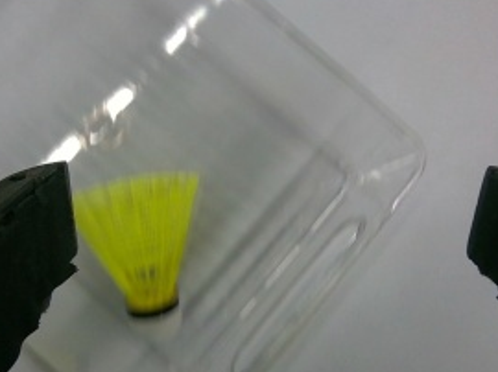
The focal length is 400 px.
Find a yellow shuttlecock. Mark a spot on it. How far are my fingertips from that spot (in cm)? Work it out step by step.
Where the fingertips would meet: at (268, 190), depth ≈ 11.4 cm
Yellow shuttlecock: at (148, 249), depth ≈ 20.5 cm
Forward = object depth − fingertip depth = 20.5 − 11.4 = 9.1 cm
Right of the fingertips ≈ -5.4 cm
Down from the fingertips ≈ 3.6 cm
Total distance = √(forward² + right² + down²) = √(9.1² + (-5.4)² + 3.6²) = 11.2 cm
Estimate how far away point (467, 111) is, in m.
0.242
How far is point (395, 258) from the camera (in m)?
0.230
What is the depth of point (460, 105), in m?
0.243
